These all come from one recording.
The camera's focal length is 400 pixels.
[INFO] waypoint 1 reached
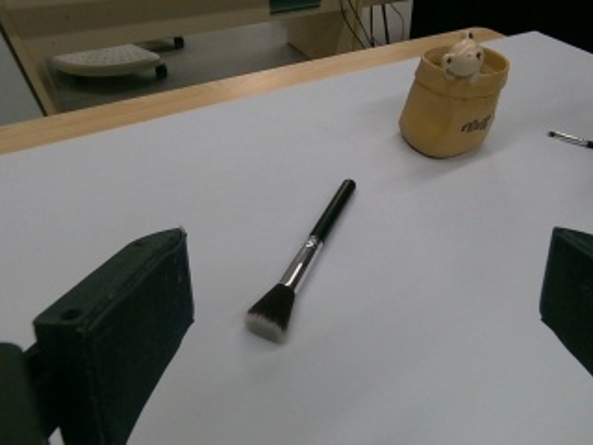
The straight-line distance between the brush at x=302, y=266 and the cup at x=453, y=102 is 18.8 cm.
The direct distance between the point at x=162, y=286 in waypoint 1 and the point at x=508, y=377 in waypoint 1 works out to 20.5 cm.
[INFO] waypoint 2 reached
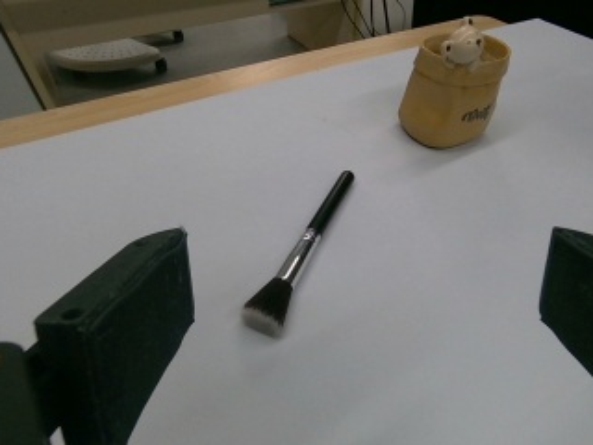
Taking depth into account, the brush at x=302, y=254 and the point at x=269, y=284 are 3.3 cm apart.
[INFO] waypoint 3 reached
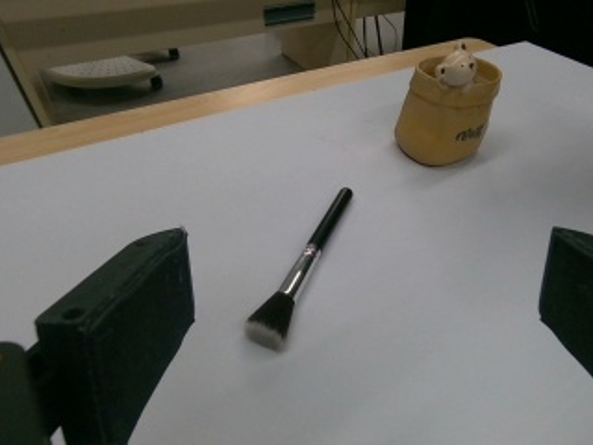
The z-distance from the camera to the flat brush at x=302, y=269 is 26.4 cm.
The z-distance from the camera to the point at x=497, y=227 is 30.5 cm.
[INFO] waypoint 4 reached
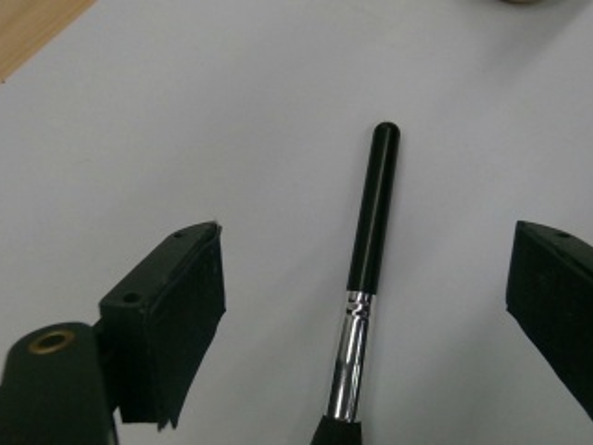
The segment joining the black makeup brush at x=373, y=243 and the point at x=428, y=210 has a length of 3.0 cm.
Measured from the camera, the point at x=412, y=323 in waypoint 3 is 24.2 cm away.
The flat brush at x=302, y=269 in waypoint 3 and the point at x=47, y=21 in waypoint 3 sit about 132.8 cm from each other.
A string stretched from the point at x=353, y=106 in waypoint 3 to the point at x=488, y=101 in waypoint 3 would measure 15.9 cm.
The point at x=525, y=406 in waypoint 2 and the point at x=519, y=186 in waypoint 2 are 18.6 cm apart.
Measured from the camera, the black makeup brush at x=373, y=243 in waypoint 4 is 15.6 cm away.
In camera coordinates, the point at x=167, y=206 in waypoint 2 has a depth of 30.8 cm.
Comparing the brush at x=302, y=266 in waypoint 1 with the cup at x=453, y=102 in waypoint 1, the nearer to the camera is the brush.
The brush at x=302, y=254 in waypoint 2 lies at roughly 25.9 cm from the camera.
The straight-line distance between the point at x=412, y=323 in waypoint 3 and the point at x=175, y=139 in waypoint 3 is 28.4 cm.
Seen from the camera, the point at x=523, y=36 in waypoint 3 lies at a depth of 111.5 cm.
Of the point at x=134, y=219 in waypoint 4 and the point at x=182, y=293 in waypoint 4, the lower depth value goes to the point at x=182, y=293 in waypoint 4.
